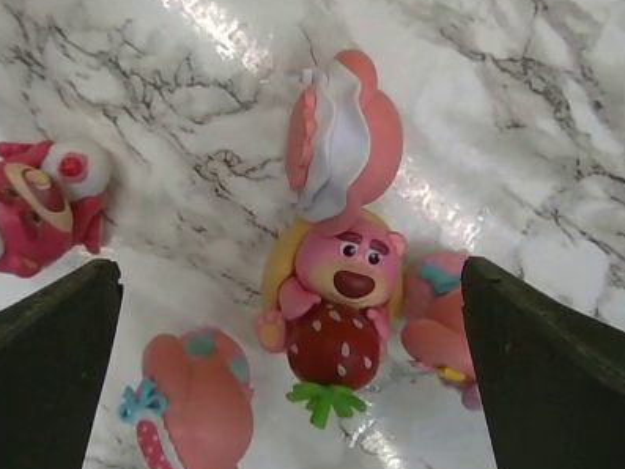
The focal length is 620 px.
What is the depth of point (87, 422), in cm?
12.7
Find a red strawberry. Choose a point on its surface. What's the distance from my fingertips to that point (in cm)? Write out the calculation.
Where the fingertips would meet: at (287, 275), depth ≈ 14.9 cm
Red strawberry: at (334, 348), depth ≈ 19.6 cm
Ahead = object depth - fingertip depth = 19.6 - 14.9 = 4.7 cm
Right of the fingertips ≈ 1.3 cm
Down from the fingertips ≈ 3.0 cm
Distance = sqrt(ahead^2 + right^2 + down^2) = sqrt(4.7^2 + 1.3^2 + 3.0^2) = 5.7 cm
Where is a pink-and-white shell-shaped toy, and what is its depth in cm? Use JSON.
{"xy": [340, 136], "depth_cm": 18.0}
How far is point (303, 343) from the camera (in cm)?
20.1
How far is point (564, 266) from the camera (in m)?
0.259
